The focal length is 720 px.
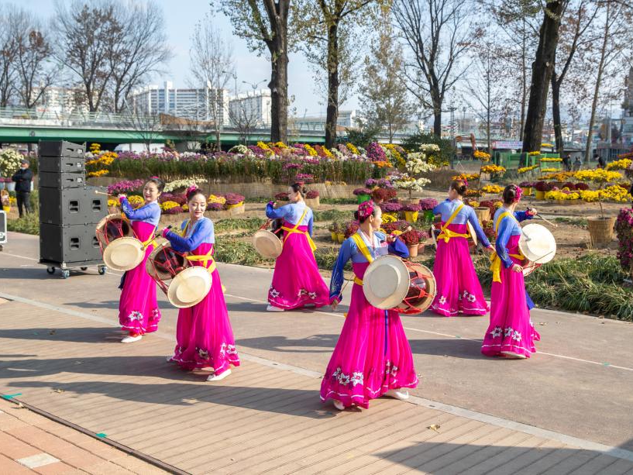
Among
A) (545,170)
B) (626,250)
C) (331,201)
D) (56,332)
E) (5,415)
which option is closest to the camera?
(5,415)

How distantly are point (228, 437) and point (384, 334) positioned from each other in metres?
1.58

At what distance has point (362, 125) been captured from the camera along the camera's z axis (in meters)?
45.5

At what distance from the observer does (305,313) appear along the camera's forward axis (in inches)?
408

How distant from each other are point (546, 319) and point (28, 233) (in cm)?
1608

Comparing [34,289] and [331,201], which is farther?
[331,201]

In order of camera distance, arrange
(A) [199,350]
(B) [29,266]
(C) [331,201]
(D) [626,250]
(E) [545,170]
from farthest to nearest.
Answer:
(E) [545,170] → (C) [331,201] → (B) [29,266] → (D) [626,250] → (A) [199,350]

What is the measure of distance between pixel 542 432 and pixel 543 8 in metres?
24.7

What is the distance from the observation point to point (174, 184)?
79.8 feet

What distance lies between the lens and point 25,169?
22278 mm

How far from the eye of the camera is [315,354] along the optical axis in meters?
8.06

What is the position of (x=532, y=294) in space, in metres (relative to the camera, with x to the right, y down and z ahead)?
(3.27, 0.86, 10.81)

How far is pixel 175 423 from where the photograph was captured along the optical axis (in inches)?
231

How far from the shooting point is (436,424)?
581 cm

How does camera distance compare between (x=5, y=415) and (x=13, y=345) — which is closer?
(x=5, y=415)

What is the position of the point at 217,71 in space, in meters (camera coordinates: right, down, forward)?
(-5.89, -9.86, 42.82)

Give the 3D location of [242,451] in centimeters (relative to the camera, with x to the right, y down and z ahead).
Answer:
(-54, 156, 526)

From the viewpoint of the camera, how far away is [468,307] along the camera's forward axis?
10.0 metres

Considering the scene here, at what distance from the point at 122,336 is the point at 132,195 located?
54.7 feet

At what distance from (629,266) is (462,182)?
3126 mm

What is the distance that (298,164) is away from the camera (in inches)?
1006

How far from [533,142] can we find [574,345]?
23723mm

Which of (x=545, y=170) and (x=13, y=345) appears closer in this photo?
(x=13, y=345)
